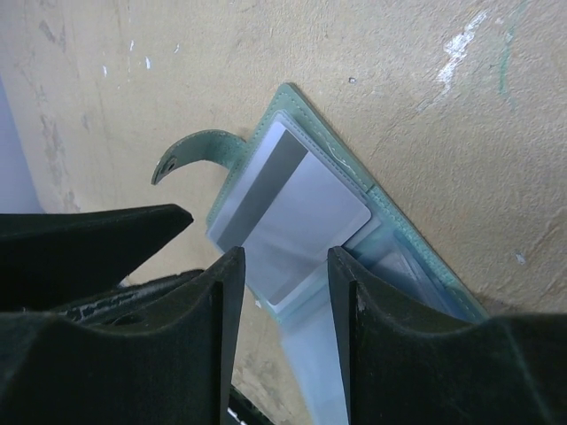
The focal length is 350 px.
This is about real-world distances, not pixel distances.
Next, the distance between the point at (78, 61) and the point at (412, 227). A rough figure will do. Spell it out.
Thirty-two centimetres.
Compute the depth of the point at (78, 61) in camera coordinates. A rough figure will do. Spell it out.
Thirty centimetres.
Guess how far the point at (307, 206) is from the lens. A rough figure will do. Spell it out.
Fifteen centimetres.
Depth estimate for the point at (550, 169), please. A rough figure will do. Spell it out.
Nine centimetres.
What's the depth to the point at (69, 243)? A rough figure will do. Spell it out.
Thirteen centimetres.
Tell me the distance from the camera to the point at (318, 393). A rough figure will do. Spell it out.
Nineteen centimetres.
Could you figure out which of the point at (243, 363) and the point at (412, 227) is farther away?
The point at (243, 363).
